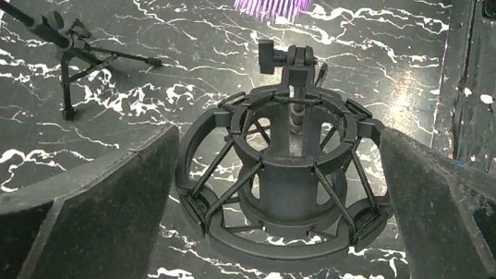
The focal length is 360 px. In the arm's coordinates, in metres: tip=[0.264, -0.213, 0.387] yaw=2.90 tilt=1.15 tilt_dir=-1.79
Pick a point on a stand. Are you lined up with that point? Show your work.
Stand: at (71, 40)
Going straight down, the gripper lands at: (290, 177)
Error right in the picture ≈ -0.282 m
Error up in the picture ≈ 0.165 m
Picture right, in the arm's axes = (cos(yaw), sin(yaw)) = (cos(2.90), sin(2.90)) = (-0.971, 0.239)
Picture up, in the arm's axes = (-sin(yaw), cos(yaw)) = (-0.239, -0.971)
Move = error right · picture right + error up · picture up = -0.282 · (-0.971, 0.239) + 0.165 · (-0.239, -0.971) = (0.234, -0.228) m
New position = tip + move = (0.264, -0.213) + (0.234, -0.228) = (0.498, -0.441) m
Distance to move = √(0.234² + (-0.228)²) = 0.327 m
Lined up (within 0.02 m)? 0.327 ≥ 0.02, so no
